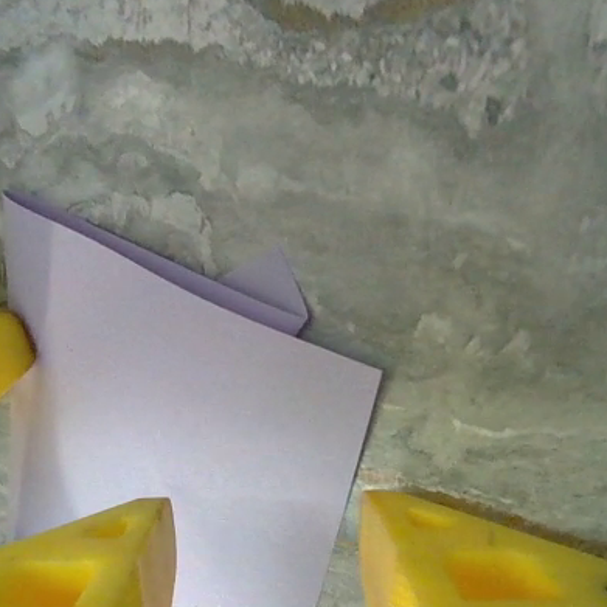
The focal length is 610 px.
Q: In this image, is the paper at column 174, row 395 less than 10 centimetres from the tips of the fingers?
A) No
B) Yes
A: B)
